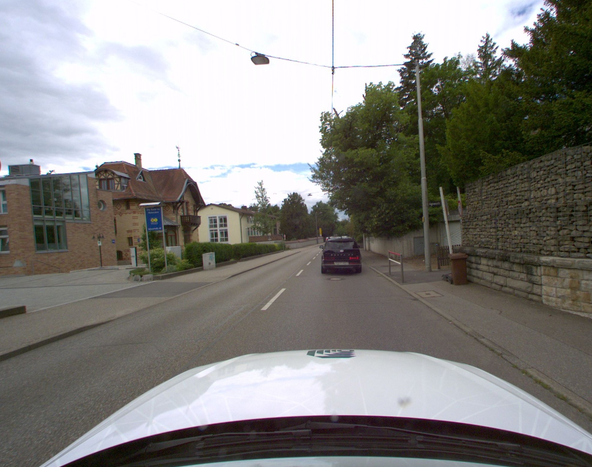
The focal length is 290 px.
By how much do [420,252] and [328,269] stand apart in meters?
9.37

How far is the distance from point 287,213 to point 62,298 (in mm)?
64124

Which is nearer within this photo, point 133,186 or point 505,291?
point 505,291

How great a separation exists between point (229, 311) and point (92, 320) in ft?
11.1

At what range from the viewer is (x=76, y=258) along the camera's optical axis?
2323 cm

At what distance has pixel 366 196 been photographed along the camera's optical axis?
764 inches

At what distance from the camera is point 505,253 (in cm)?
625

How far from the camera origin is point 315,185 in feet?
73.3

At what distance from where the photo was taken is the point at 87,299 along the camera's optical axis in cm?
1045

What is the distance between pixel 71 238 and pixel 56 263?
2072 millimetres

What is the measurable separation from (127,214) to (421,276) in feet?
94.2

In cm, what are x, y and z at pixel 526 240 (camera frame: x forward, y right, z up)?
(579, 504, -15)

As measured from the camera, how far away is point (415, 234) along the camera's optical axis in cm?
1857

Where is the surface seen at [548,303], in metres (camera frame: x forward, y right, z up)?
(5.02, 4.85, -1.32)

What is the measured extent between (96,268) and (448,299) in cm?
2285

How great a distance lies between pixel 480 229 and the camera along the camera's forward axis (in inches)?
307

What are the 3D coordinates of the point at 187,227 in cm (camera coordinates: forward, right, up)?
(3532, -1234, 70)

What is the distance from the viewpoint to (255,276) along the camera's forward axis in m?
14.3

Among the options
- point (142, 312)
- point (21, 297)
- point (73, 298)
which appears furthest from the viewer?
point (21, 297)

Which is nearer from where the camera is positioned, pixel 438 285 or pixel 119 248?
pixel 438 285

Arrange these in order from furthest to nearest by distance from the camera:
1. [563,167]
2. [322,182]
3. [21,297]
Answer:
[322,182] → [21,297] → [563,167]

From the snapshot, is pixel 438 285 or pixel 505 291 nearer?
pixel 505 291

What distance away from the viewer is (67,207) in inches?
1060
